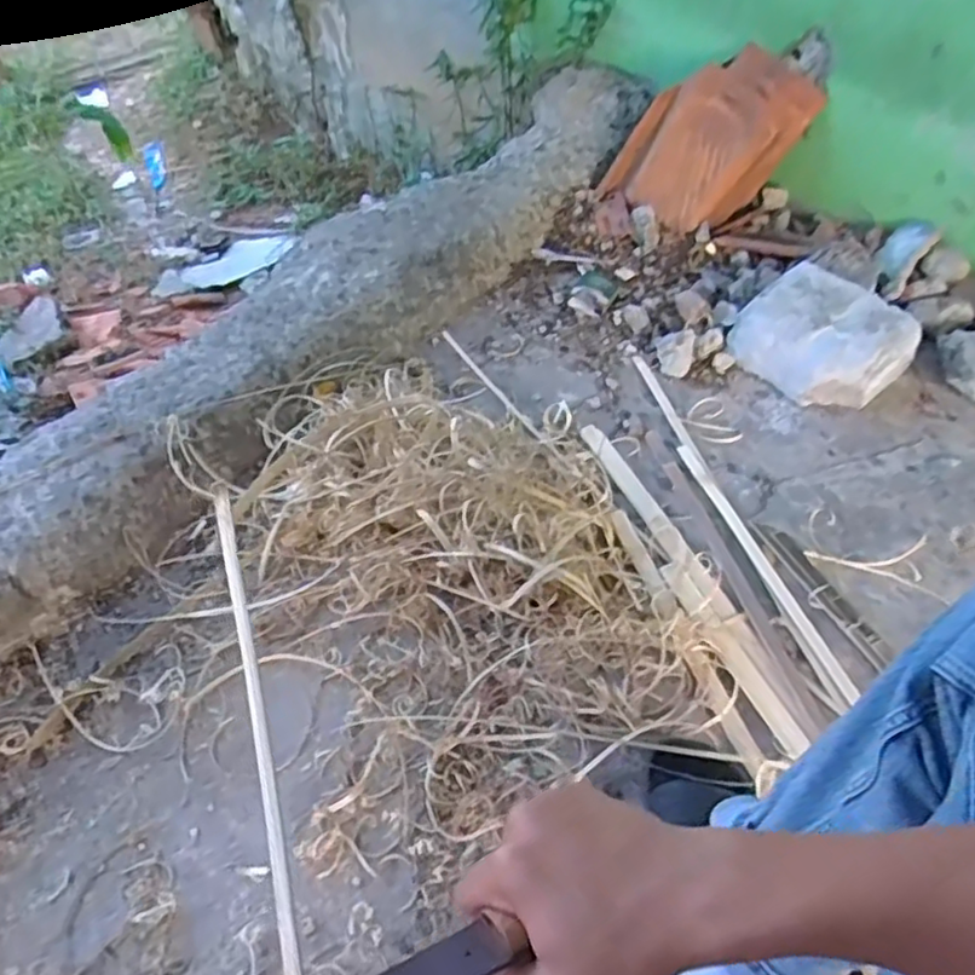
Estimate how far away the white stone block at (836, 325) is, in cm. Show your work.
Opposite edges: (756, 296), (895, 381)
True size ≈ 26.5 cm
Size in pixels = √((895 − 756)² + (381 − 296)²) = 163 px
Focal length ≈ 750 px
Depth = focal length × true size / size in pixels = 750 × 26.5 / 163 = 121.9 cm
